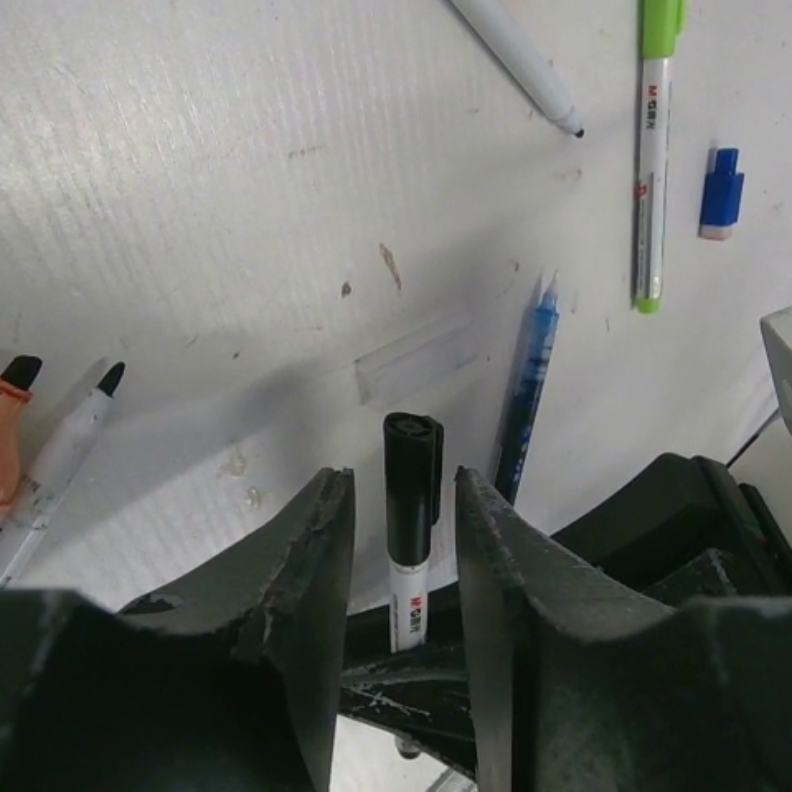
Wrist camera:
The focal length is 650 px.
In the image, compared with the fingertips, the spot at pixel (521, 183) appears higher.
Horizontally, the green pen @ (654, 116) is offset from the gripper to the right.
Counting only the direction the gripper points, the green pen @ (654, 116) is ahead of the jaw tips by 15.2 centimeters.
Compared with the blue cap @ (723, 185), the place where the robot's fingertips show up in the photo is lower.
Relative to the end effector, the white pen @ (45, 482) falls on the left.
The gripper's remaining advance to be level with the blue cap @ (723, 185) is 18.1 centimeters.
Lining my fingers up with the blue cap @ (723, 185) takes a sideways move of 14.2 centimeters right.
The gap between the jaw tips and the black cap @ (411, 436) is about 1.6 centimeters.
